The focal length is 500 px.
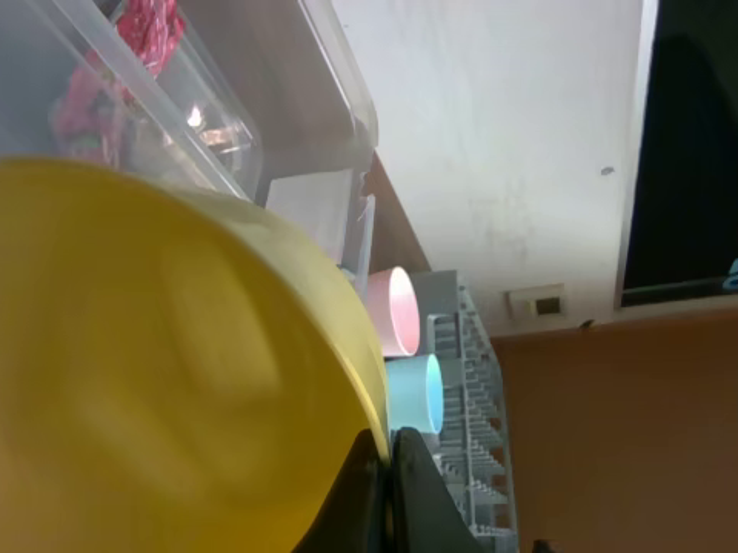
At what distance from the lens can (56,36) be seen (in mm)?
135

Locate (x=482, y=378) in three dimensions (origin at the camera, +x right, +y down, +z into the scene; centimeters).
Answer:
(20.1, 18.1, 87.7)

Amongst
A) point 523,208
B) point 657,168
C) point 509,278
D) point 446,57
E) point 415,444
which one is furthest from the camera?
point 509,278

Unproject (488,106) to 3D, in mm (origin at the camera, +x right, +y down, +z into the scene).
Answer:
(163, -232, 674)

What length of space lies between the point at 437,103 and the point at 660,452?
0.83m

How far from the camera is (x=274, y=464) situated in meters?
0.14

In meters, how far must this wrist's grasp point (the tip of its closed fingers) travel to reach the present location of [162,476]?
0.08

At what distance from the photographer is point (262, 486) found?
138mm

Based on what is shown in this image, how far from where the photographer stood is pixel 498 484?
96.7cm

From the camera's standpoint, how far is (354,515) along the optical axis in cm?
6.3

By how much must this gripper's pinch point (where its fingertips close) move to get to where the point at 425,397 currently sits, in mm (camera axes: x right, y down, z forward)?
(48, 76, 358)

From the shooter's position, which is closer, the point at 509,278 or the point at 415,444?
the point at 415,444

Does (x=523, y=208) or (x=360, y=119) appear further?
(x=523, y=208)

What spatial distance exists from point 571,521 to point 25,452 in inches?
41.15

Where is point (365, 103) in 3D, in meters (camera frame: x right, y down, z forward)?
(-0.002, -0.121, 0.350)

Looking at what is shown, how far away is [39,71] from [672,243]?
3.281 feet

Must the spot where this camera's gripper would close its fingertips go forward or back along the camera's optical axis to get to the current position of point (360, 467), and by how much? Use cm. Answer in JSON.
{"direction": "back", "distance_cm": 1.9}

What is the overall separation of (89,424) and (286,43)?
0.886 ft

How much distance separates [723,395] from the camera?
100.0cm

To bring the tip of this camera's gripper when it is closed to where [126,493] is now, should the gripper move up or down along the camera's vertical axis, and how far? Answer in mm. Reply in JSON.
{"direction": "down", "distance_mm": 25}

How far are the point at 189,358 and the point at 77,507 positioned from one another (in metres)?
0.05

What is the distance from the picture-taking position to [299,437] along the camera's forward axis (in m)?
0.13

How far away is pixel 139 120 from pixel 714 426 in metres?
1.18

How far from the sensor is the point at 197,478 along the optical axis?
141 mm

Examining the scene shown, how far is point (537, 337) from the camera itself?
1183 mm

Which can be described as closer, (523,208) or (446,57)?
(446,57)

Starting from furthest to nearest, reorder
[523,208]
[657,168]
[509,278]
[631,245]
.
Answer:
[509,278]
[631,245]
[523,208]
[657,168]
